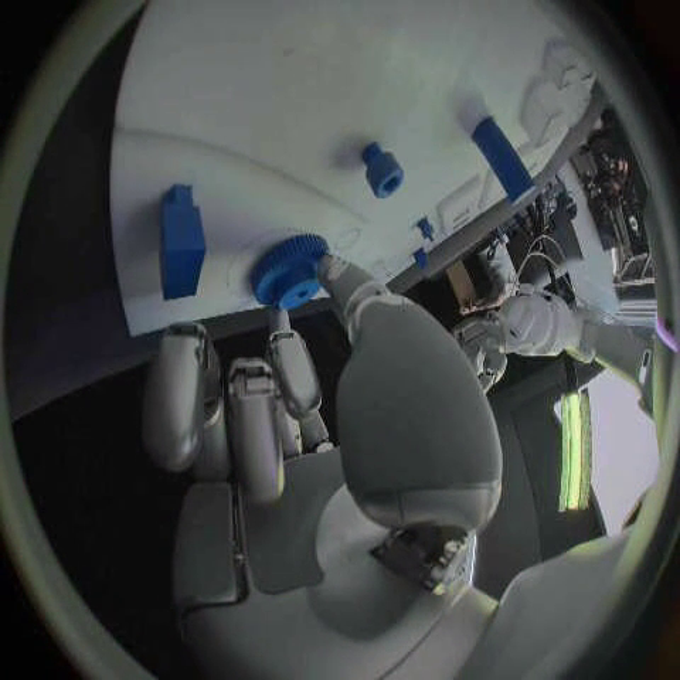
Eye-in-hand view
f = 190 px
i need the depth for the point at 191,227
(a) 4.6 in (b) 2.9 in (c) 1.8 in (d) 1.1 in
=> c
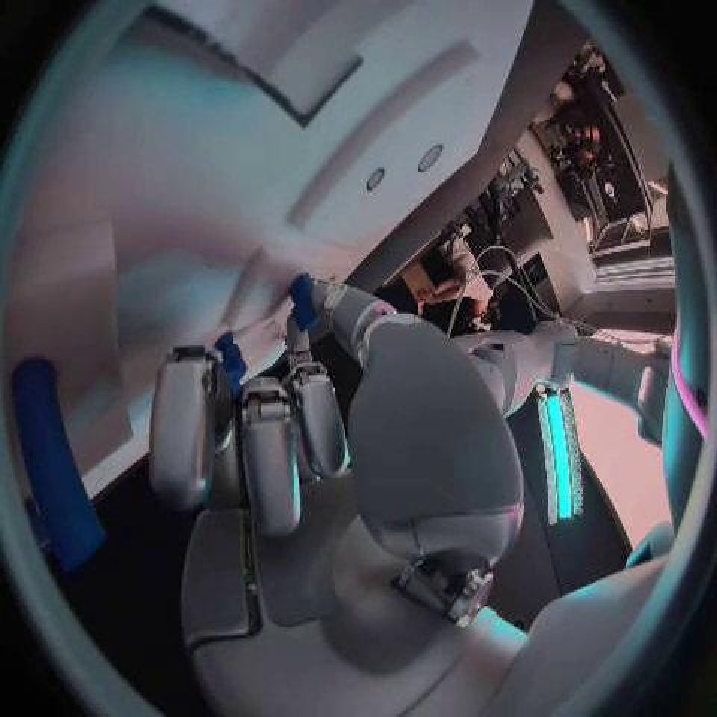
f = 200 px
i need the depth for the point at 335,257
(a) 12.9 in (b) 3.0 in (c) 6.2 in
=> c
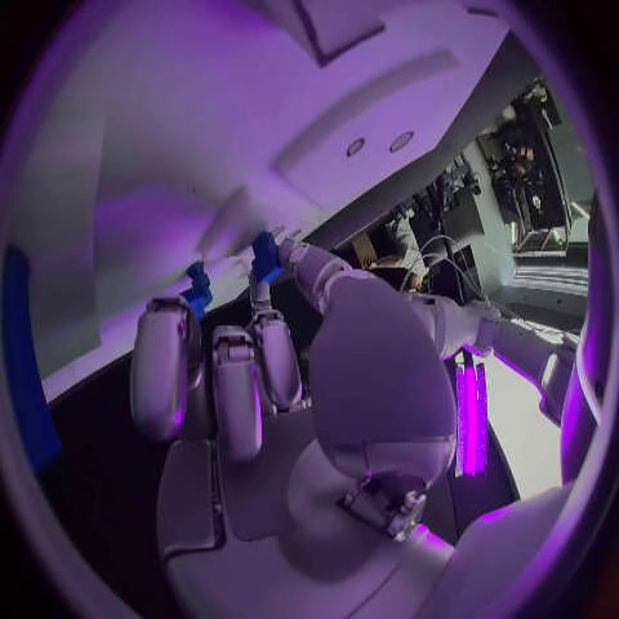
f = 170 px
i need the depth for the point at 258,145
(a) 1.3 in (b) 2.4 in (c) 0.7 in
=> b
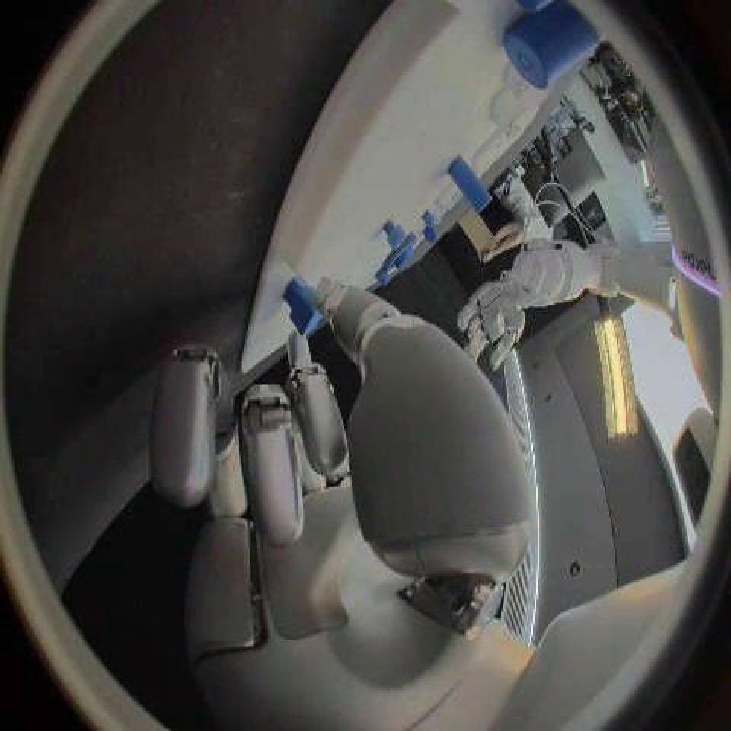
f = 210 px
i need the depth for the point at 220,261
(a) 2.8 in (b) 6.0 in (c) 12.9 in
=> a
